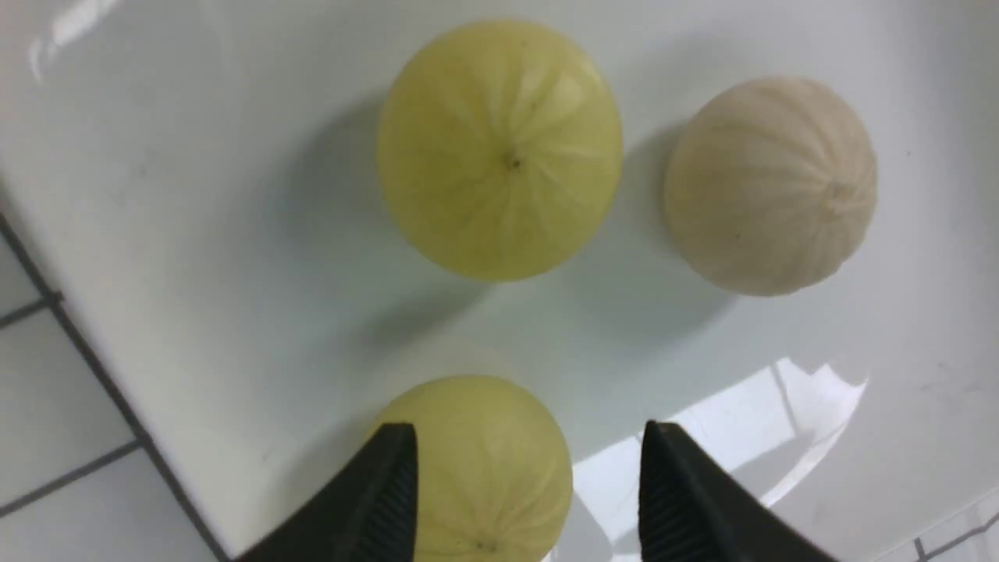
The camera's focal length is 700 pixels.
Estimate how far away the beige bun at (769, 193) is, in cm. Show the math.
Real span ≈ 5.1 cm
Opposite edges: (769, 77), (769, 296)
Apparent span = 296 - 77 = 219 px
Depth = focal length × real span / apparent span = 700 × 5.1 / 219 = 16.3 cm
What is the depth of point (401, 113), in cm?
14.3
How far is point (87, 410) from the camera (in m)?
0.173
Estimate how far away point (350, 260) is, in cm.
17.2
